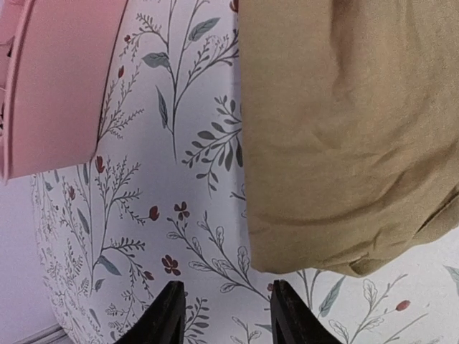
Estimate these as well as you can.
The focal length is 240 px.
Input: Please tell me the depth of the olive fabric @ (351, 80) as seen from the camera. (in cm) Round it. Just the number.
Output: 9
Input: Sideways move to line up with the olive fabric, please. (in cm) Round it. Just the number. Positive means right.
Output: 5
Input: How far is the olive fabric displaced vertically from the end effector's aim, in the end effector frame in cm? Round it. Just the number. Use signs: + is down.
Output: -8
